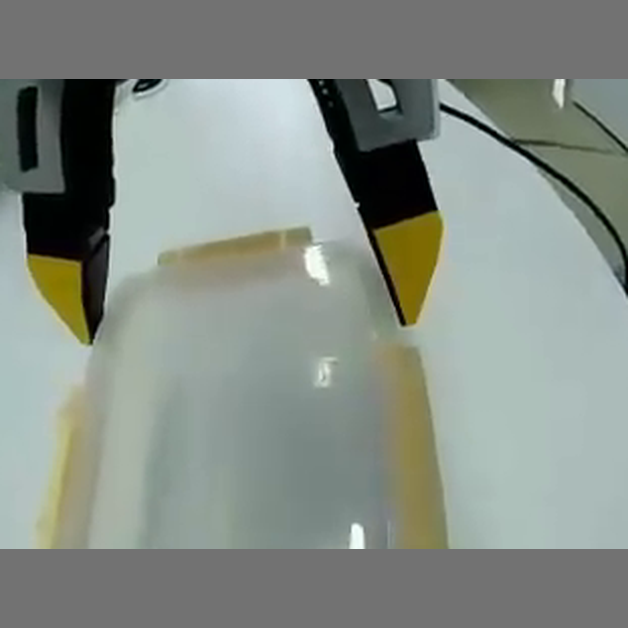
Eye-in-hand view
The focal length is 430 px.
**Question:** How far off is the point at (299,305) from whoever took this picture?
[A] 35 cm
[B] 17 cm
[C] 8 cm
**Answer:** B

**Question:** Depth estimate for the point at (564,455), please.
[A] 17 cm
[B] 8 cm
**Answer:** A

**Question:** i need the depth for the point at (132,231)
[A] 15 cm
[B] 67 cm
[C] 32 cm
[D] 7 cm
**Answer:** C

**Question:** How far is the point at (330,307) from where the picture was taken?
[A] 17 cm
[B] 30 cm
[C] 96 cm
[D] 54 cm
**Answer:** A

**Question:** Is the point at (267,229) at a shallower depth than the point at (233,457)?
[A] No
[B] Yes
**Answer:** A

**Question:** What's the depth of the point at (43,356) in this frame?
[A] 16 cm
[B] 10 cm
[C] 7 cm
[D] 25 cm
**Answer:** D

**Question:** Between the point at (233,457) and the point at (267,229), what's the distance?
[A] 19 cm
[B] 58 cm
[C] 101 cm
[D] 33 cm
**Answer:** A

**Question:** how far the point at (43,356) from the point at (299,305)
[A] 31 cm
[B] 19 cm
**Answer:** B

